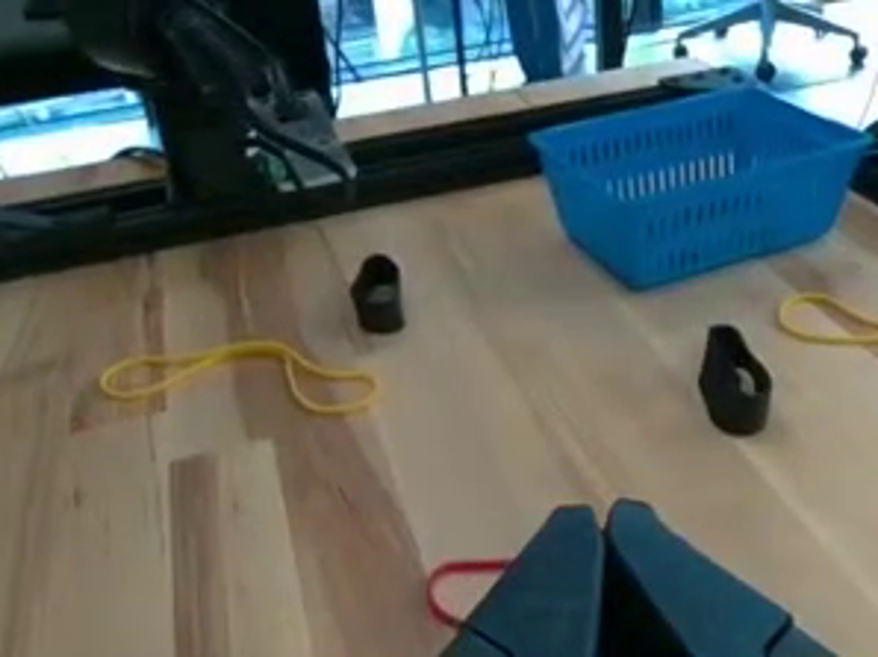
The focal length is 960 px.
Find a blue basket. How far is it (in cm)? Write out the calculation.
Pixel: (658, 207)
Edges: (561, 217), (866, 146)
Size in the image = √((866 - 561)² + (217 - 146)²) = 313 px
Physical size ≈ 16.2 cm
Depth = focal length × physical size / size in the image = 960 × 16.2 / 313 = 49.7 cm
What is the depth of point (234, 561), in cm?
35.3
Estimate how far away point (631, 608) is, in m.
0.081
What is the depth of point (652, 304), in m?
0.483
